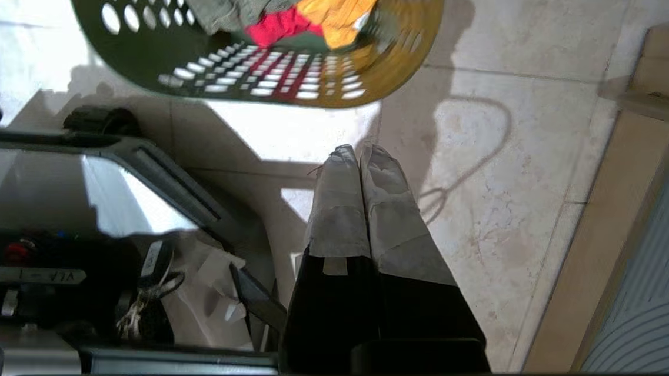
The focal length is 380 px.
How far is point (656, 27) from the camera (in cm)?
53.9
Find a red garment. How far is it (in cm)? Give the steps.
Pixel: (285, 23)
Edges: (248, 33), (308, 21)
Size in pixels = sqrt((308 - 248)^2 + (33 - 21)^2) = 61 px
Real size: about 8.3 cm
Distance = focal length * real size / size in pixels = 380 * 8.3 / 61 = 51.7 cm
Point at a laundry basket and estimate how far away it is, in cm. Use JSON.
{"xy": [149, 38], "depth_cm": 35.3}
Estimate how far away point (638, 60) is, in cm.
57.1
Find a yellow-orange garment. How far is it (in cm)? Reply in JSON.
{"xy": [334, 6], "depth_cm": 47.3}
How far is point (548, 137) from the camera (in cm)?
61.3
